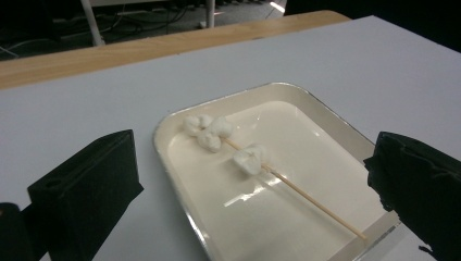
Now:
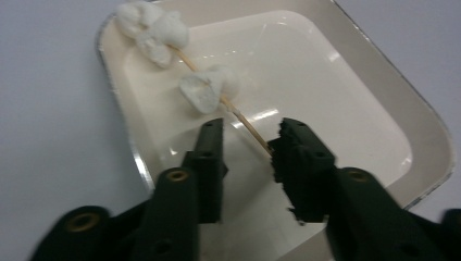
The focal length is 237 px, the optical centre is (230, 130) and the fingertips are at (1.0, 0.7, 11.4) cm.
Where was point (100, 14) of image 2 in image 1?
[153, 120]
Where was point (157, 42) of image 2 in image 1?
[213, 135]
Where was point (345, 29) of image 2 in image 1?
[320, 110]
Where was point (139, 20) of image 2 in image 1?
[199, 124]
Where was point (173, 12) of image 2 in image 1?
[220, 117]
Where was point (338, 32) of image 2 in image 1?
[316, 112]
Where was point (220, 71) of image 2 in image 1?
[257, 146]
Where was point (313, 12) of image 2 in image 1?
[295, 100]
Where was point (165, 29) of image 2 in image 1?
[219, 127]
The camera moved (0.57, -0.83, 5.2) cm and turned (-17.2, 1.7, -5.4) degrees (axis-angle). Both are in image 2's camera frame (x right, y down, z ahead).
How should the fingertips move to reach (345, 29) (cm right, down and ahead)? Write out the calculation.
Match in image 1: (320, 110)
Lens distortion: small
Corrected for the turn = (320, 110) rotated by (17.2, -1.7, 5.4) degrees = (323, 44)
Shift in x = 323 - 345 = -22 px
Pixels from centre = 323 - 230 = 93 px
Depth = (focal length * move right - pixels from centre * move ahead) / shift = (237 * 0.57 - 93 * 5.2) / (-22) = (135.09 - 483.6) / (-22) = -348.51 / (-22) = 15.8 cm
Right of the camera = (x - centre x) * depth / focal length = (345 - 230) * 15.8 / 237 = 7.7 cm
Down from the camera = (y - centre y) * depth / focal length = (29 - 130) * 15.8 / 237 = -6.7 cm
From the fingertips = (right, down, depth) - fingertips = (7.7, -6.7, 15.8) - (1.0, 0.7, 11.4) = (6.7, -7.4, 4.4) cm
If I closed now, would that point be between the fingertips? no
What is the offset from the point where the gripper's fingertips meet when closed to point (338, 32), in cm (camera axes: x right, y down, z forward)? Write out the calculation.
Match in image 1: (316, 112)
Lens distortion: small
Corrected for the turn = (316, 112) rotated by (17.2, -1.7, 5.4) degrees = (318, 46)
Shift in x = 318 - 338 = -20 px
Pixels from centre = 318 - 230 = 88 px
Depth = (focal length * move right - pixels from centre * move ahead) / shift = (237 * 0.57 - 88 * 5.2) / (-20) = (135.09 - 457.6) / (-20) = -322.51 / (-20) = 16.1 cm
Right of the camera ~ 7.4 cm
Down from the camera ~ -6.8 cm
From the fingertips = (right, down, depth) - fingertips = (7.4, -6.8, 16.1) - (1.0, 0.7, 11.4) = (6.4, -7.5, 4.7) cm
If I closed now, would that point be between the fingertips? no
